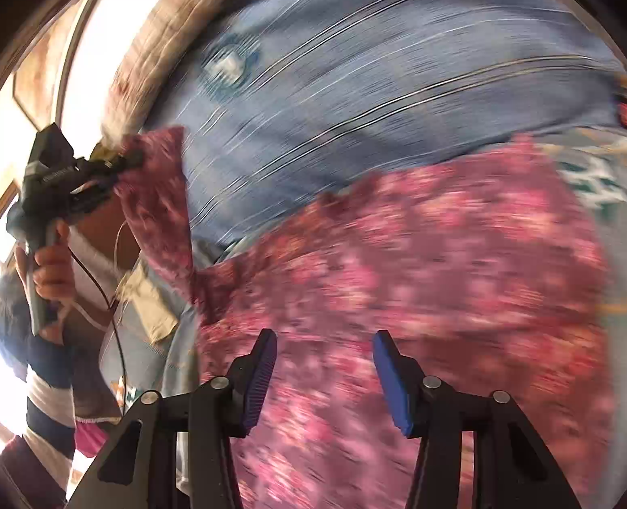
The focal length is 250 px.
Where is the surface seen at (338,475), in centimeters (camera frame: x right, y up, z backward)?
(1.7, -16.8, -13.3)

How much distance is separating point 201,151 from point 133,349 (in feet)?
1.57

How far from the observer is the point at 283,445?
177 mm

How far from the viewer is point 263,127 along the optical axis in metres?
0.39

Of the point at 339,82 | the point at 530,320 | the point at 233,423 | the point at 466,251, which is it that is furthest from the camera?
the point at 339,82

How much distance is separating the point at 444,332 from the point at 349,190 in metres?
0.23

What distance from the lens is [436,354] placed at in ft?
0.48

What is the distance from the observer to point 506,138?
23.4cm

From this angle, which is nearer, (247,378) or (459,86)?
(247,378)

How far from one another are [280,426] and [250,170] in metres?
0.42

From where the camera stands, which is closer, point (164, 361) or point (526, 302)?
point (526, 302)

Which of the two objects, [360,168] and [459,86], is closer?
[459,86]

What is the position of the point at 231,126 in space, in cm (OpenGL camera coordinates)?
(-15.6, 24.5, -40.9)

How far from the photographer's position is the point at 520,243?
0.450ft

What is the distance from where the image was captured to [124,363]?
16.44 inches

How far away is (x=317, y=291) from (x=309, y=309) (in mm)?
22

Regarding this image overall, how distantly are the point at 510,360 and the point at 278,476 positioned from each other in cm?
21.8

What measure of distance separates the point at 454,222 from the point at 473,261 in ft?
0.16

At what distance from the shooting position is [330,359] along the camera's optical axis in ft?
0.65

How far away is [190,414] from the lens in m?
0.06

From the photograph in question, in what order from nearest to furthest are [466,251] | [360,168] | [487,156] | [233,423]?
[233,423], [466,251], [487,156], [360,168]

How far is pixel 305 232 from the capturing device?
34.2 centimetres

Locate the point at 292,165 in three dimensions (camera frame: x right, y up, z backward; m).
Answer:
(-0.037, 0.155, -0.413)
